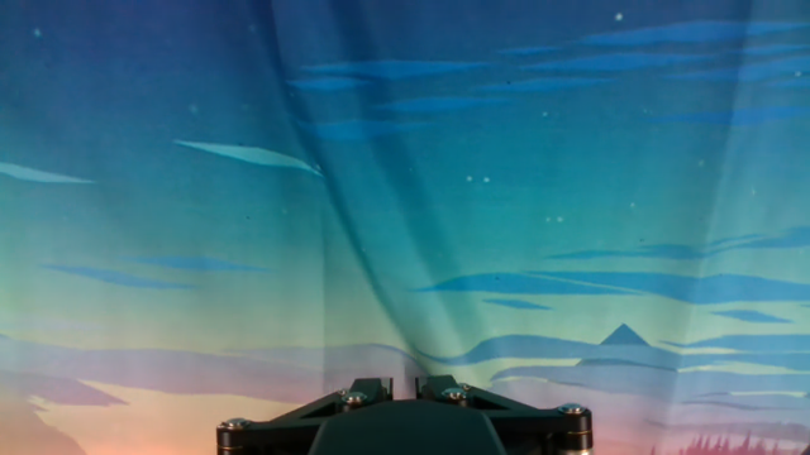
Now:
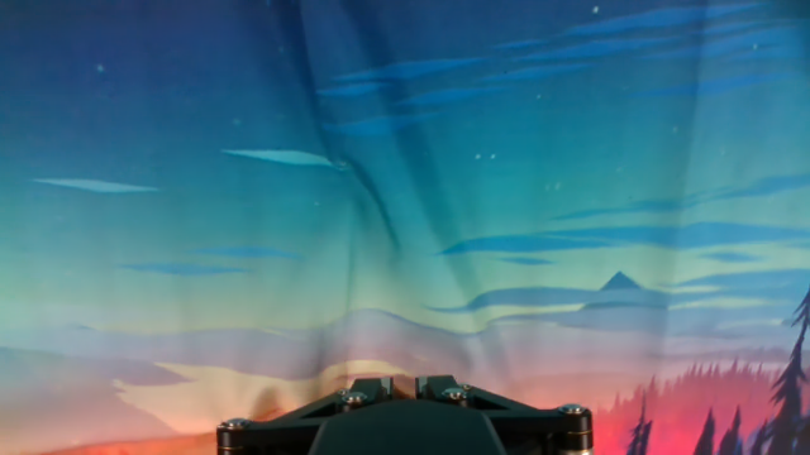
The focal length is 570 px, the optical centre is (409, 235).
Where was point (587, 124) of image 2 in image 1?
[600, 150]
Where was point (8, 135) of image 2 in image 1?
out of view
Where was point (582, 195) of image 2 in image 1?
[588, 231]
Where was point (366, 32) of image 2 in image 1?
[350, 21]
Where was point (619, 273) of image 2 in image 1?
[623, 326]
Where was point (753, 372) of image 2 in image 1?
[768, 450]
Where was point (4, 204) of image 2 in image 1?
out of view
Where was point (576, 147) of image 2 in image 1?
[584, 175]
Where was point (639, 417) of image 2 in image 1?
out of view
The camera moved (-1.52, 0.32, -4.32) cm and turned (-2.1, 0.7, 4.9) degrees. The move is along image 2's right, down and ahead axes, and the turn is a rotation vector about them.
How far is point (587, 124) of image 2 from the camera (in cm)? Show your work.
Match in image 1: (600, 150)
Lens distortion: small
Corrected for the turn = (600, 150) rotated by (2.1, -0.7, -4.9) degrees = (585, 113)
Shift in y = 113 - 124 = -11 px
Pixels from centre = 113 - 235 = -122 px
Depth = (focal length * move down - pixels from centre * move ahead) / shift = (570 * 0.32 - (-122) * (-4.32)) / (-11) = (182.4 - 527.04) / (-11) = -344.64 / (-11) = 31.3 cm
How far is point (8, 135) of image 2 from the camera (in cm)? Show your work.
Match in image 1: out of view, so can't triangulate
Estimated depth ~ 27.9 cm
